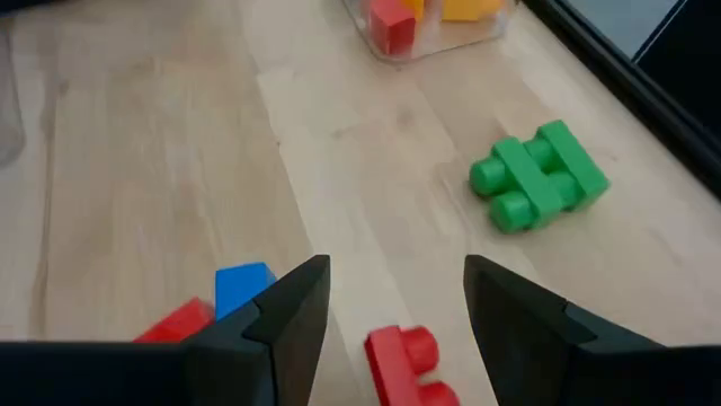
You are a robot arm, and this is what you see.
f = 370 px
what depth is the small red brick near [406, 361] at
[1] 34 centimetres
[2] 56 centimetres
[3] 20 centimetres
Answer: 3
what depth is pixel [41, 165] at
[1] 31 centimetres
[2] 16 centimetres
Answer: 1
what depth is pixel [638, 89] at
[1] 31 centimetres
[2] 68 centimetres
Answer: 1
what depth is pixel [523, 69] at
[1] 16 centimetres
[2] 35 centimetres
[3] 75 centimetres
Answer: 2
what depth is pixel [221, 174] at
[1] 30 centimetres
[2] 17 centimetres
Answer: 1
